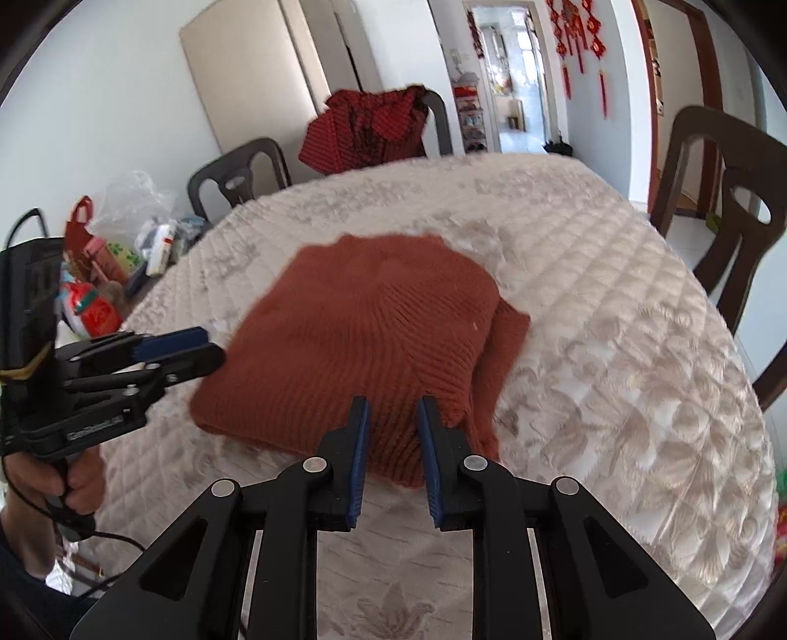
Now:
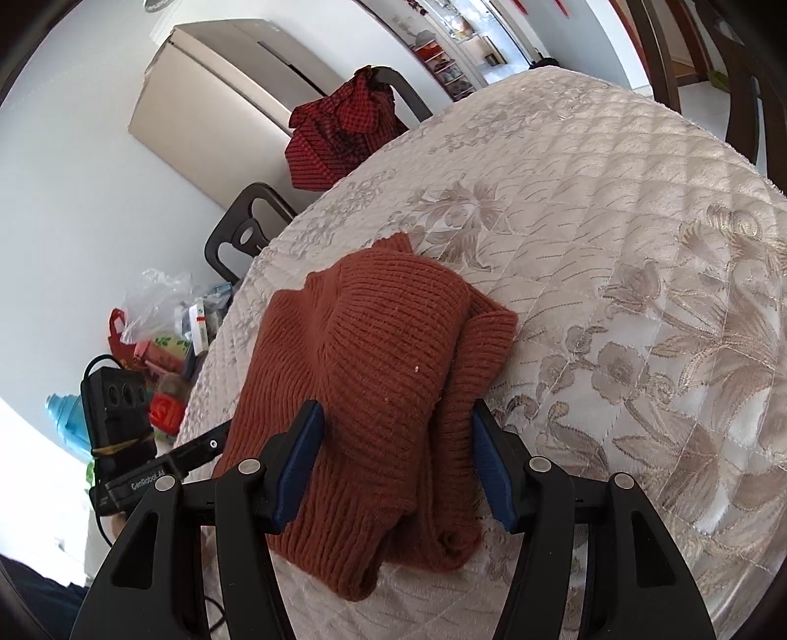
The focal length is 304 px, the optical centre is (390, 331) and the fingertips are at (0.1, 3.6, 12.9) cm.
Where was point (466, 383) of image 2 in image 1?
[497, 350]
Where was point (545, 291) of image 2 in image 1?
[545, 312]
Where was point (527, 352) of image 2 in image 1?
[531, 344]
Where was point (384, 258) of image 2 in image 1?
[439, 247]
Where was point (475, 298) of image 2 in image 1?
[501, 301]
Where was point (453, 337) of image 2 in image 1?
[491, 319]
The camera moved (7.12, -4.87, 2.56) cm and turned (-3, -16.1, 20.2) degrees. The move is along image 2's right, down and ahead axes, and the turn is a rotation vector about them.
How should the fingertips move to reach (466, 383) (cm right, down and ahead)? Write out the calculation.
Match in image 1: (497, 350)
Lens distortion: small
Without the rotation = (497, 350) rotated by (3, 16.1, -20.2) degrees = (602, 275)
Parallax in x = 602 − 466 = 136 px
Pixels from centre = 602 − 390 = 212 px
Depth = (focal length × move right − pixels from centre × move ahead) ÷ parallax = (304 × 7.12 − 212 × 2.56) ÷ 136 = (2164.48 − 542.72) ÷ 136 = 1621.76 ÷ 136 = 11.9 cm
Right of the camera = (x − centre x) × depth ÷ focal length = (466 − 390) × 11.9 ÷ 304 = 3.0 cm
Down from the camera = (y − centre y) × depth ÷ focal length = (383 − 331) × 11.9 ÷ 304 = 2.0 cm
Offset = (right, down, depth) − fingertips = (3.0, 2.0, 11.9) − (0.1, 3.6, 12.9) = (2.9, -1.6, -1.0) cm
Between the fingers? maybe
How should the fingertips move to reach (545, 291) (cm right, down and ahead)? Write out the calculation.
Match in image 1: (545, 312)
Lens distortion: too large to triangulate
Depth ≈ 12.9 cm
Right of the camera ≈ 7.3 cm
Down from the camera ≈ -1.9 cm
Offset = (right, down, depth) − fingertips = (7.3, -1.9, 12.9) − (0.1, 3.6, 12.9) = (7.2, -5.5, 0.0) cm
Between the fingers? no
